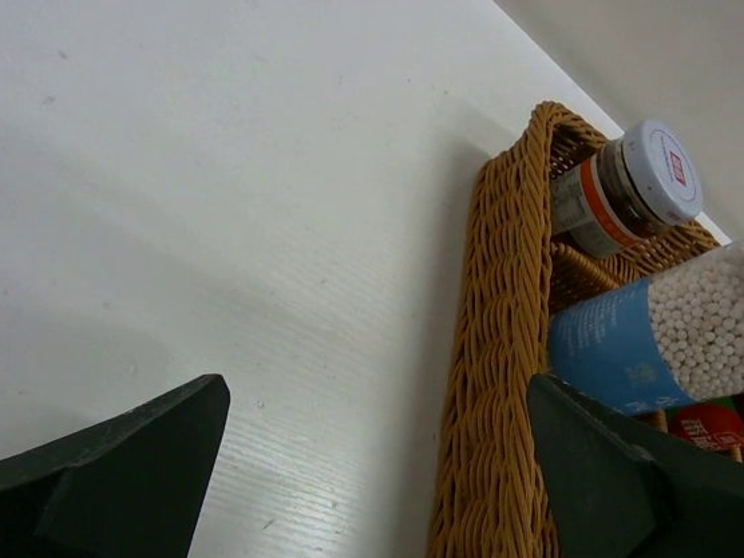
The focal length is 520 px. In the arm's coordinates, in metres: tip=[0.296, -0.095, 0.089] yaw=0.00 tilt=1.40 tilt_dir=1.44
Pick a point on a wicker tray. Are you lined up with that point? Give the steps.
Wicker tray: at (491, 545)
Where the gripper would land, going straight down: (262, 443)
Error right in the picture ≈ 0.079 m
Error up in the picture ≈ -0.036 m
Picture right, in the arm's axes = (cos(yaw), sin(yaw)) = (cos(0.00), sin(0.00)) = (1.000, 0.000)
Picture up, in the arm's axes = (-sin(yaw), cos(yaw)) = (0.000, 1.000)
Move = error right · picture right + error up · picture up = 0.079 · (1.000, 0.000) + (-0.036) · (0.000, 1.000) = (0.079, -0.036) m
Target = tip + move = (0.296, -0.095) + (0.079, -0.036) = (0.375, -0.131) m
Distance to move = √(0.079² + (-0.036)²) = 0.087 m
Lined up (within 0.02 m)? 0.087 ≥ 0.02, so no
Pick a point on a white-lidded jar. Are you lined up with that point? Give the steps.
White-lidded jar: at (729, 321)
Where the gripper would land, going straight down: (262, 443)
Error right in the picture ≈ 0.121 m
Error up in the picture ≈ 0.036 m
Picture right, in the arm's axes = (cos(yaw), sin(yaw)) = (cos(0.00), sin(0.00)) = (1.000, 0.000)
Picture up, in the arm's axes = (-sin(yaw), cos(yaw)) = (0.000, 1.000)
Move = error right · picture right + error up · picture up = 0.121 · (1.000, 0.000) + 0.036 · (0.000, 1.000) = (0.121, 0.036) m
Target = tip + move = (0.296, -0.095) + (0.121, 0.036) = (0.417, -0.059) m
Distance to move = √(0.121² + 0.036²) = 0.126 m
Lined up (within 0.02 m)? 0.126 ≥ 0.02, so no
